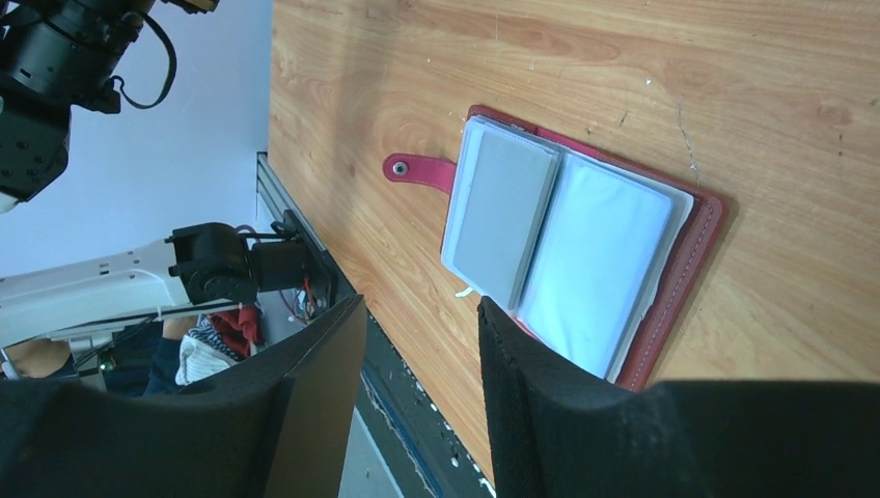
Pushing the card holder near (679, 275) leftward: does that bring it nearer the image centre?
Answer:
yes
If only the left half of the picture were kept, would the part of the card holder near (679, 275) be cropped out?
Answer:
yes
